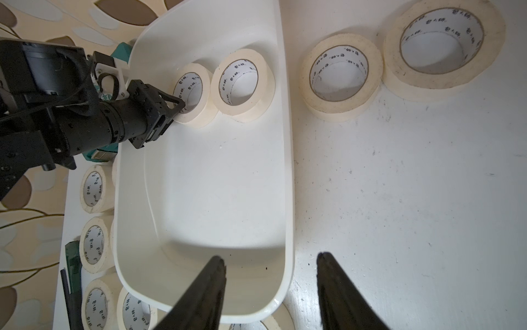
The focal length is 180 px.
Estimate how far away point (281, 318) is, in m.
0.265
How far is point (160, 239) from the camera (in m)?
0.392
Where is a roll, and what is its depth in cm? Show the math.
Position in the image: (242, 85)
Opposite edges: (215, 69), (272, 99)
Size in pixels = sqrt((272 - 215)^2 + (99 - 69)^2) = 64 px
Actual size: about 12.5 cm
Distance from the camera = focal length * actual size / size in pixels = 180 * 12.5 / 64 = 35.2 cm
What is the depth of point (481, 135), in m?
0.227
